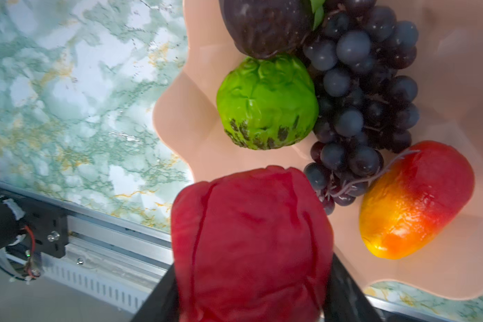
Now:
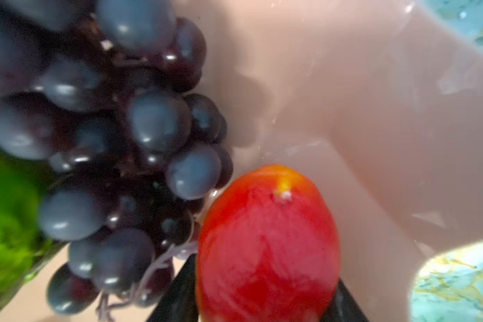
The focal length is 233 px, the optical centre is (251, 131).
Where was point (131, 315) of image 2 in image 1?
hidden
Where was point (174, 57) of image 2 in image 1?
[406, 56]
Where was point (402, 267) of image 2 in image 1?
out of view
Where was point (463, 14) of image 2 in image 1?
out of view
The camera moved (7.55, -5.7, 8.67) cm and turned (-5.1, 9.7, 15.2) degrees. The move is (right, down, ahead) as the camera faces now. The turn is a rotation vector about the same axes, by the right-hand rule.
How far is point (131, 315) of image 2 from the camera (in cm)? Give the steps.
Same point in image 1: hidden, so can't triangulate
Depth ≈ 12.9 cm
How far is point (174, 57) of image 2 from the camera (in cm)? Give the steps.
Same point in image 1: (406, 56)
Lens distortion: small
With the camera's turn undone = (406, 56) rotated by (5.1, -9.7, -15.2) degrees = (334, 8)
Shift in x = 334 - 174 = 160 px
Pixels from centre = 334 - 251 = 83 px
Depth = (focal length * move right - pixels from centre * move ahead) / shift = (233 * 7.55 - 83 * 8.67) / 160 = (1759.15 - 719.61) / 160 = 1039.54 / 160 = 6.5 cm
